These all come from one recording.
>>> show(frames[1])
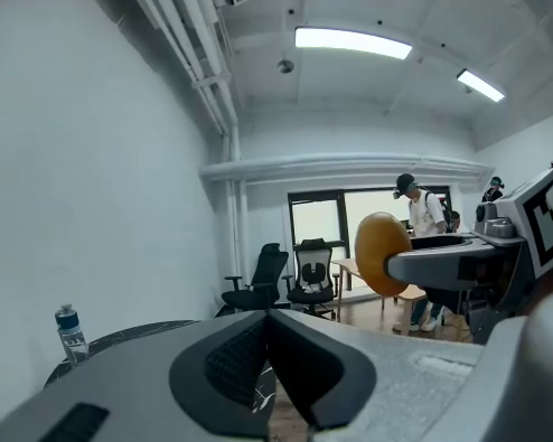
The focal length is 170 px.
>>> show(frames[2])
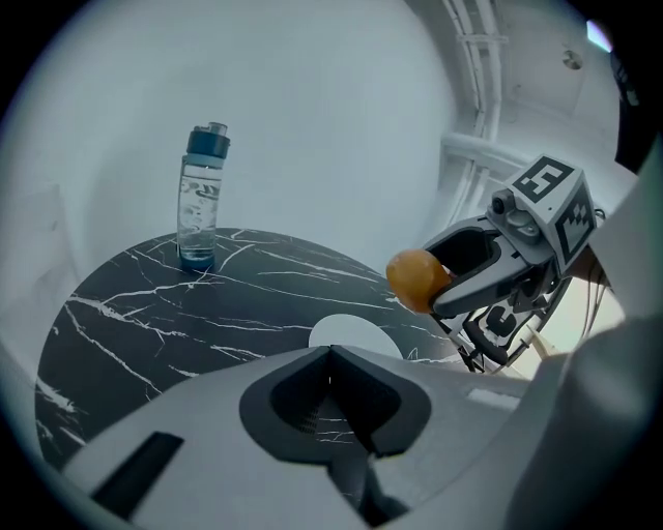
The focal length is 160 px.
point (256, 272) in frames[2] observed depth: 0.32 m.
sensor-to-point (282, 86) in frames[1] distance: 2.17 m.
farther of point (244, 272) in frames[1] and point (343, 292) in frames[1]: Point (343, 292) in frames[1].
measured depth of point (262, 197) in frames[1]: 2.49 m.
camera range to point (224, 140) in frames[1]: 2.27 m.
